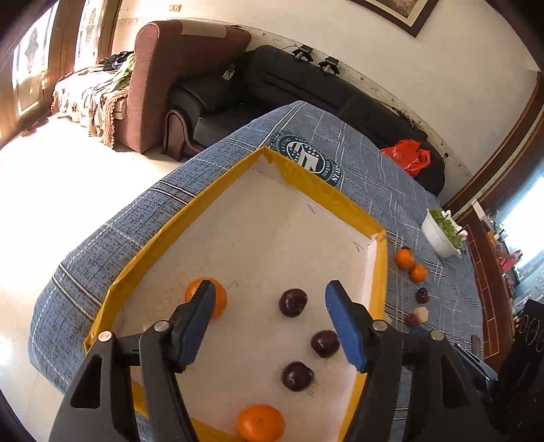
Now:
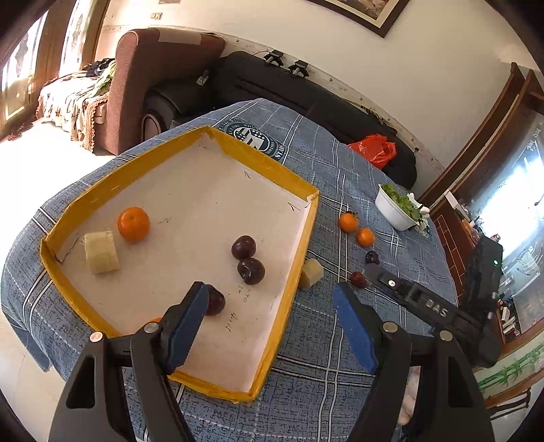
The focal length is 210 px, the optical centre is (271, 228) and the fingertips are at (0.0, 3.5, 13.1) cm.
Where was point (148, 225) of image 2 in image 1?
[226, 300]
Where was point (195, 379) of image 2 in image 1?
out of view
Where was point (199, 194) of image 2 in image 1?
[267, 241]
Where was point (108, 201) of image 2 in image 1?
[158, 260]
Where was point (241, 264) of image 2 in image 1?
[318, 341]
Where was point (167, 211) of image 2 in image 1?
[235, 270]
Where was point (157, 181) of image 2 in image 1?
[216, 225]
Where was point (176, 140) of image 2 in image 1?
[234, 169]
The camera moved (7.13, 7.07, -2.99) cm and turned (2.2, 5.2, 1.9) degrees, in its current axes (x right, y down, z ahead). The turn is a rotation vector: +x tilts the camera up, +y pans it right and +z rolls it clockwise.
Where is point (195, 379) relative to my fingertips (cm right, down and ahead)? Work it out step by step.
Same point in image 1: out of view, so can't triangulate
Depth ≈ 11.7 cm
Right of the camera ≈ -5.6 cm
Down from the camera ≈ 11.1 cm
Offset = (right, down, depth) - fingertips = (-5.6, 11.1, 11.7) - (0.0, 3.5, 13.1) = (-5.6, 7.6, -1.4) cm
Between the fingers? no
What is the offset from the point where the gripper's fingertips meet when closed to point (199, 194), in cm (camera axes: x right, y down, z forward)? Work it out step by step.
Same point in image 1: (267, 241)
Lens distortion: small
Without the rotation = (267, 241) rotated by (-2.2, -5.2, -1.9) degrees = (248, 250)
Parallax in y = 250 - 194 = 56 px
Pixels from centre = 250 - 228 = 22 px
Depth = (focal length · move down - pixels from centre · move ahead) / parallax = (210 · 7.07 - 22 · (-2.99)) / 56 = (1484.7 - (-65.78)) / 56 = 1550.48 / 56 = 27.7 cm
Right of the camera ≈ -10.0 cm
Down from the camera ≈ -4.8 cm
Offset = (right, down, depth) - fingertips = (-10.0, -4.8, 27.7) - (0.0, 3.5, 13.1) = (-10.0, -8.3, 14.6) cm
Between the fingers? no
